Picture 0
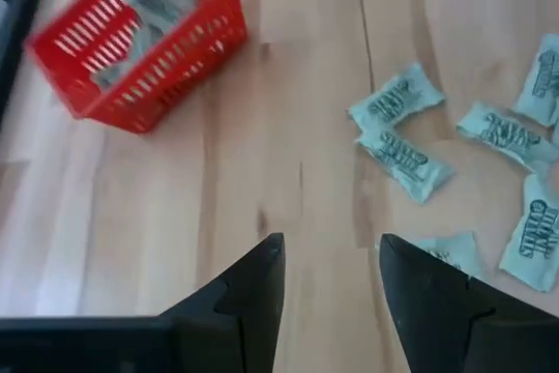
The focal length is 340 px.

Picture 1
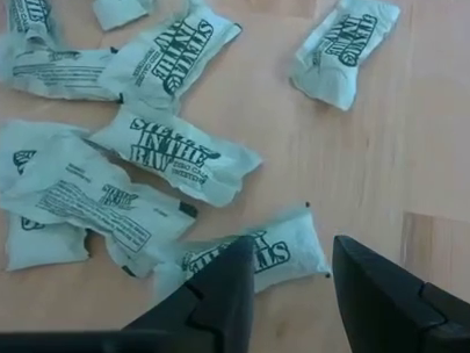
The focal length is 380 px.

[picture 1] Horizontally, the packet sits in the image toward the right.
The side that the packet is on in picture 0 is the right.
